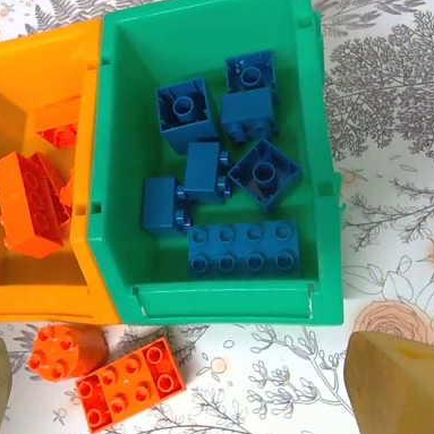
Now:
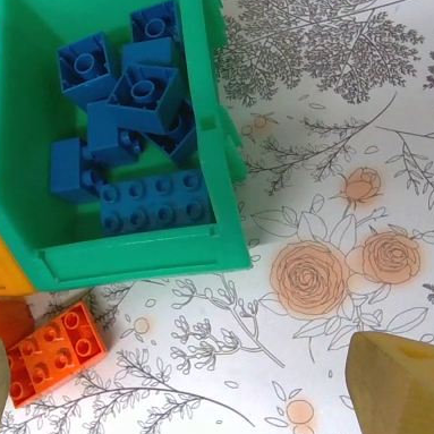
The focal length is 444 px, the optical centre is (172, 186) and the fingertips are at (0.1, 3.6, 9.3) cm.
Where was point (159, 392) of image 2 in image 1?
out of view
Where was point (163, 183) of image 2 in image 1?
[255, 231]
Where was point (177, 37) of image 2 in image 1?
[273, 88]
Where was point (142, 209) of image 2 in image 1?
[231, 254]
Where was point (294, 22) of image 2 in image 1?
[387, 81]
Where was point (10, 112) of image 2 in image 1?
[117, 152]
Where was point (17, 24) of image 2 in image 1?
[125, 65]
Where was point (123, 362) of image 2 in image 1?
[198, 399]
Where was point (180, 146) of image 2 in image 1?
[275, 197]
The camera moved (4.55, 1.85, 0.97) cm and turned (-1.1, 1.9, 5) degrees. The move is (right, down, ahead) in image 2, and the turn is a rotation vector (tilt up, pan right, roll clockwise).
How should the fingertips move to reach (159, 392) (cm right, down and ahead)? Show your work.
In image 1: out of view, so can't triangulate
Depth by eye ≈ 24.1 cm
Right of the camera = (x − centre x) × depth ÷ focal length = (159 − 172) × 24.1 ÷ 444 = -0.7 cm
Down from the camera = (y − centre y) × depth ÷ focal length = (392 − 186) × 24.1 ÷ 444 = 11.2 cm
From the fingertips = (right, down, depth) − fingertips = (-0.7, 11.2, 24.1) − (0.1, 3.6, 9.3) = (-0.8, 7.6, 14.8) cm
Between the fingers? no
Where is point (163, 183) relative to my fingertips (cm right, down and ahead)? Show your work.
In image 1: (255, 231)
Lens distortion: small
Corrected for the turn = (255, 231) rotated by (1.1, -1.9, -5) degrees = (243, 215)
Parallax in x = 243 − 163 = 80 px
Pixels from centre = 243 − 172 = 71 px
Depth = (focal length × move right − pixels from centre × move ahead) ÷ parallax = (444 × 4.55 − 71 × 0.97) ÷ 80 = (2020.2 − 68.87) ÷ 80 = 1951.33 ÷ 80 = 24.4 cm
Right of the camera = (x − centre x) × depth ÷ focal length = (163 − 172) × 24.4 ÷ 444 = -0.5 cm
Down from the camera = (y − centre y) × depth ÷ focal length = (183 − 186) × 24.4 ÷ 444 = -0.2 cm
From the fingertips = (right, down, depth) − fingertips = (-0.5, -0.2, 24.4) − (0.1, 3.6, 9.3) = (-0.6, -3.8, 15.1) cm
Between the fingers? no
